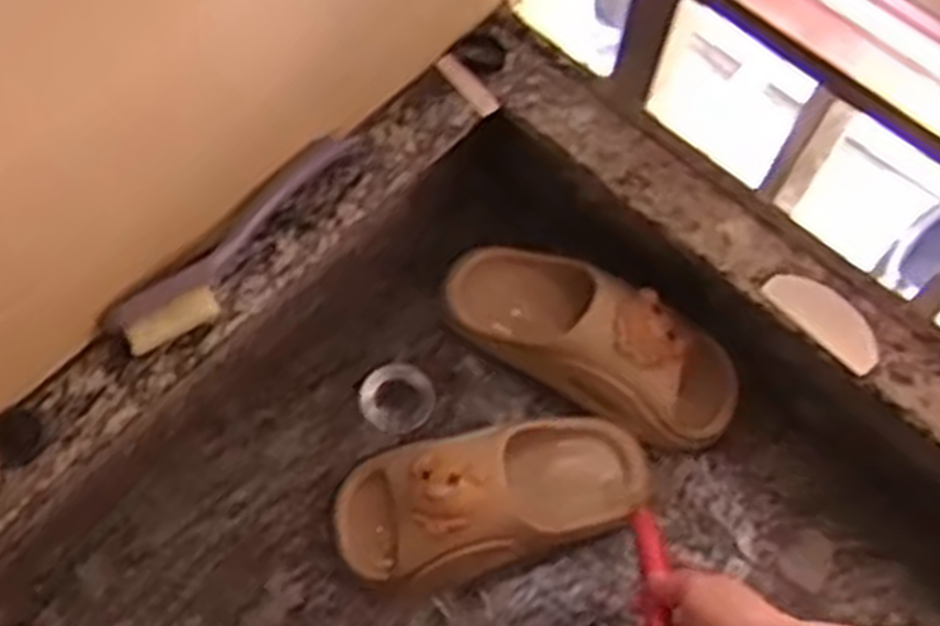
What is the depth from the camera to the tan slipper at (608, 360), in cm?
86.8
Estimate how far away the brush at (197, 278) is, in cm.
79.1
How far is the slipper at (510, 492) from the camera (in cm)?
82.4
